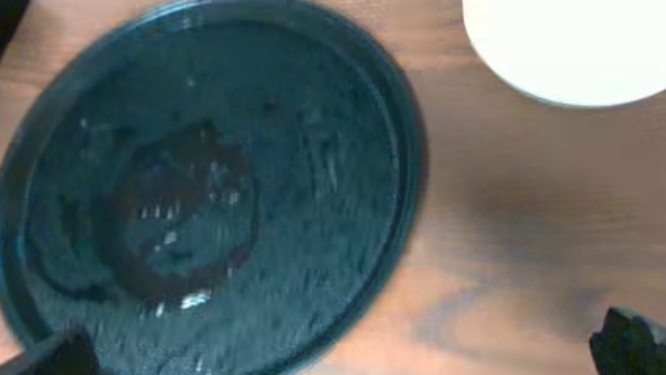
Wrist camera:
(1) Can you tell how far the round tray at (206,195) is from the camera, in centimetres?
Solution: 41.4 centimeters
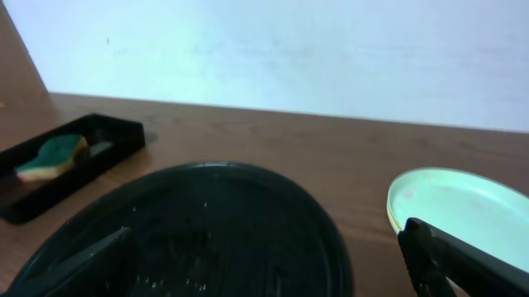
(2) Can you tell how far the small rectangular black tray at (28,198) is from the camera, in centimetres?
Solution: 37.8 centimeters
